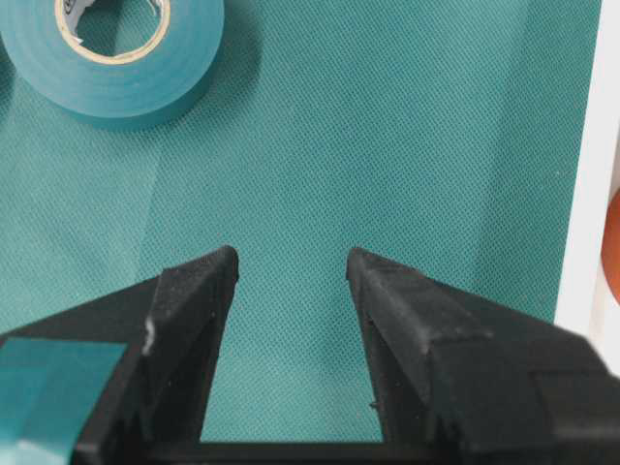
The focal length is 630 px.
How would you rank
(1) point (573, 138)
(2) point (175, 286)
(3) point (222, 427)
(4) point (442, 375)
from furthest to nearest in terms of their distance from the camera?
(1) point (573, 138), (3) point (222, 427), (2) point (175, 286), (4) point (442, 375)

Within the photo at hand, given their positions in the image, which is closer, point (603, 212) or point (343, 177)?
point (603, 212)

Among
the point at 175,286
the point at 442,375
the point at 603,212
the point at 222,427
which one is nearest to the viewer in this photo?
the point at 442,375

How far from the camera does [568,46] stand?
24.2 cm

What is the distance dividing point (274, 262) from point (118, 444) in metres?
0.146

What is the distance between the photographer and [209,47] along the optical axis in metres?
0.209

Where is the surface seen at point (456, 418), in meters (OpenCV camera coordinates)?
(0.019, 0.023, 0.081)

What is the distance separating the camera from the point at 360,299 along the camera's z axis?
145mm

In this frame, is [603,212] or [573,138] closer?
[603,212]

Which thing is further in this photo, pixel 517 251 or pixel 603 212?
pixel 517 251

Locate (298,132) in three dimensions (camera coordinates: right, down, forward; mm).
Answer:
(-3, -40, 229)

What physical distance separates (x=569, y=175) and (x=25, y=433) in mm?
215

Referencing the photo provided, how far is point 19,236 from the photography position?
21.6 cm

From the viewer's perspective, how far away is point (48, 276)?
216 millimetres

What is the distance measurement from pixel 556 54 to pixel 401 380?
0.569 ft

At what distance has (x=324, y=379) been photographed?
22.3cm

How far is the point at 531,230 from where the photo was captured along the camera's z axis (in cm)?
23.5

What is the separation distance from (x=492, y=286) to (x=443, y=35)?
0.096 metres

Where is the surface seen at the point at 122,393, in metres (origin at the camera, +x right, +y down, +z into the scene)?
(-0.023, 0.019, 0.080)

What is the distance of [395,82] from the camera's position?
23.5cm

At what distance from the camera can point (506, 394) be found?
7.9 cm

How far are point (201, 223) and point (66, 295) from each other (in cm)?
5.2

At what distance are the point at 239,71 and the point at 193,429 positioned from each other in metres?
0.146
